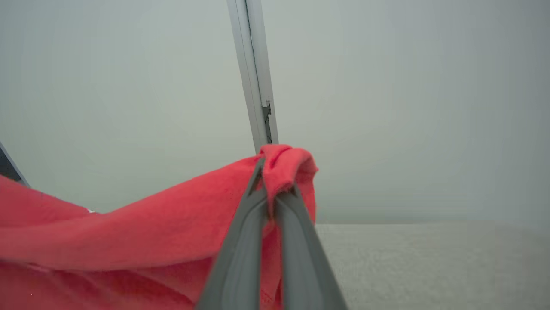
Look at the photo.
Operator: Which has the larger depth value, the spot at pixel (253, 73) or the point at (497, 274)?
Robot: Between the point at (497, 274) and the spot at pixel (253, 73), the one that lies farther from the camera is the spot at pixel (253, 73).
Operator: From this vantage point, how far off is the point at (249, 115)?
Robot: The camera is separated from the point at (249, 115) by 21.2 inches.
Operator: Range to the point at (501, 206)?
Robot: The camera's distance to the point at (501, 206) comes out to 20.9 inches.
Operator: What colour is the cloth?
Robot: Bright red
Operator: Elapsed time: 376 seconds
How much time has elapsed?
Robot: 376 seconds
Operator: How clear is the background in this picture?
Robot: The background looks hazy and washed out, with little detail or contrast.
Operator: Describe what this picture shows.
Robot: A gripper with two dark grey fingers is pinching a piece of red fabric above a pale surface, with a hazy pale background and a metal post behind it.
